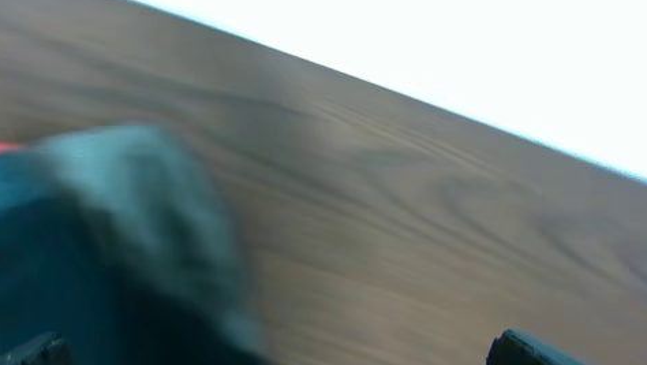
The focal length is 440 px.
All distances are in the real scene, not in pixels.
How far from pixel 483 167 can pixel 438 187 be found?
6.2 cm

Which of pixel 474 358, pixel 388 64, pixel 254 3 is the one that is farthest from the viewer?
pixel 388 64

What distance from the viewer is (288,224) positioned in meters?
0.376

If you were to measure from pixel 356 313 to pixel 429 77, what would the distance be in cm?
24.1

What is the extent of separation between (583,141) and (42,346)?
20.88 inches

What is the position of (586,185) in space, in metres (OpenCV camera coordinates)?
(0.280, 0.003, 0.499)

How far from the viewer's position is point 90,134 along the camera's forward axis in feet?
0.997

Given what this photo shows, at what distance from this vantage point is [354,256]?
0.382 m

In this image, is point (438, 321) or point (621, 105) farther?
point (621, 105)

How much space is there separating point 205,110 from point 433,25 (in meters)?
0.215

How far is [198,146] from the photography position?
1.252 feet

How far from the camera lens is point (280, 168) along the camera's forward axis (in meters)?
0.397

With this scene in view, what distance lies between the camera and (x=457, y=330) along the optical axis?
0.381 m

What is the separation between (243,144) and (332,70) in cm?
13.3

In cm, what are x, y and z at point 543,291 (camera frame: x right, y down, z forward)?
(20.3, 10.1, 42.4)

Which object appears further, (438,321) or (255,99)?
(255,99)

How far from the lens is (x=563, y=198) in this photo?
48.1 centimetres

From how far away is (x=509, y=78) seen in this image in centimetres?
43.5

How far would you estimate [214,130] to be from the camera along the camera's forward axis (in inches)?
15.52

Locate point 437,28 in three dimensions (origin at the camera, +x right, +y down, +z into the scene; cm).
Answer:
(9.8, -13.4, 40.1)

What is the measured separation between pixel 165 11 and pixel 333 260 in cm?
29.5

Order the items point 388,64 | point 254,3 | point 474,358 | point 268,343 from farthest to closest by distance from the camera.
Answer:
point 388,64, point 254,3, point 474,358, point 268,343
